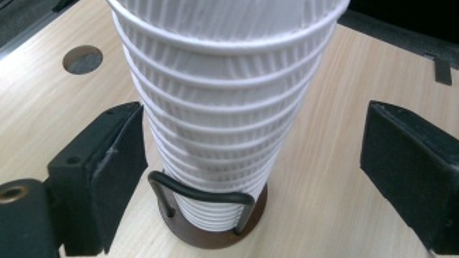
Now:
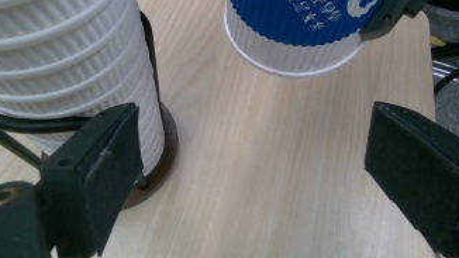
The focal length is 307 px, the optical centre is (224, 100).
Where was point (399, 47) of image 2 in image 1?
out of view
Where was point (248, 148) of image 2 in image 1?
[326, 209]
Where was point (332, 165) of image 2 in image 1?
[404, 237]
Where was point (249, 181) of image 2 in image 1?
[326, 240]
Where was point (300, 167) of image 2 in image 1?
[373, 234]
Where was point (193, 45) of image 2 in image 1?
hidden
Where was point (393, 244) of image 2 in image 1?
out of view
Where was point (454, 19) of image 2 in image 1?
out of view
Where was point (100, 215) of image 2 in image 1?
on the gripper
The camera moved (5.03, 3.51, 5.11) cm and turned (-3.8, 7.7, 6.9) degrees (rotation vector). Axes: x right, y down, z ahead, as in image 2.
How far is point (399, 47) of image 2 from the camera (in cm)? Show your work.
Match in image 1: out of view, so can't triangulate
Depth ≈ 36.3 cm
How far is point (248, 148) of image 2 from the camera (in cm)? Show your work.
Match in image 1: (326, 209)
Lens distortion: small
Without the rotation = (326, 209) rotated by (3.8, -7.7, -6.9) degrees = (291, 173)
Parallax in x = 291 - 248 = 43 px
Pixels from centre = 291 - 224 = 67 px
Depth = (focal length × move right - pixels from centre × move ahead) / parallax = (307 × 5.03 - 67 × 5.11) / 43 = (1544.21 - 342.37) / 43 = 1201.84 / 43 = 27.9 cm
